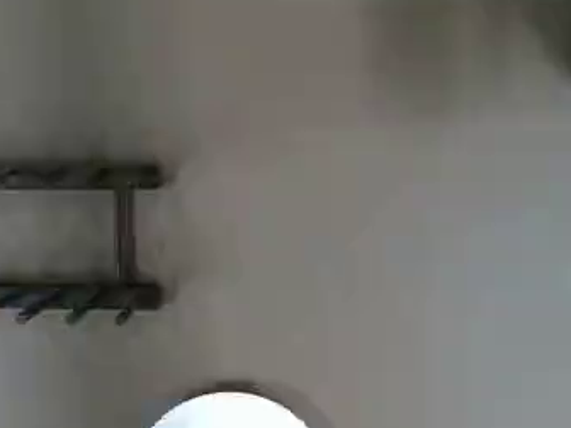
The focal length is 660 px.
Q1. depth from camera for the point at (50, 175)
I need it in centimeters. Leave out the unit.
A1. 56.8

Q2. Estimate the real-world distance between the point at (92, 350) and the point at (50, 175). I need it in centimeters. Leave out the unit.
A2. 16.5

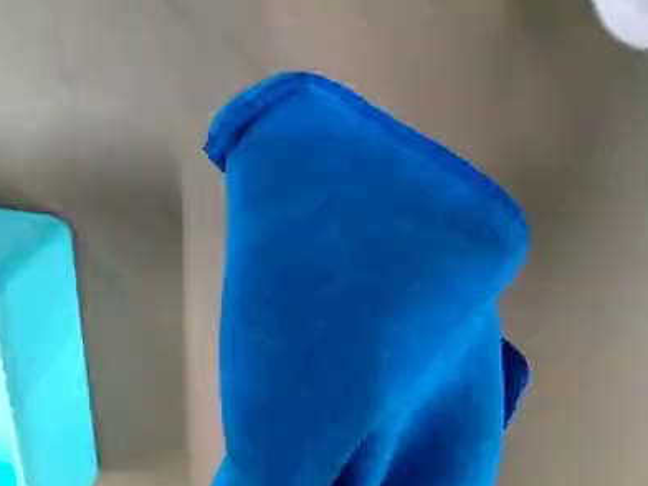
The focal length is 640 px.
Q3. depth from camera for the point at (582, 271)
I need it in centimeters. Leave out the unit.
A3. 36.3

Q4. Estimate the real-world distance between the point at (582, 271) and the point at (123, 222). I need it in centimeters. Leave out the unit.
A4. 27.1

